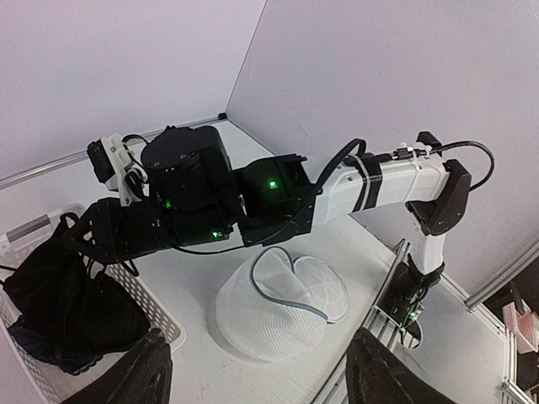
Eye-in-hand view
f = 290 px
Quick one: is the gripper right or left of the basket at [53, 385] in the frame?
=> right
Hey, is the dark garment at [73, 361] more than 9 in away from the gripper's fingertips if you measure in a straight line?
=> yes
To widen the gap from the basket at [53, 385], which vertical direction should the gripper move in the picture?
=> up
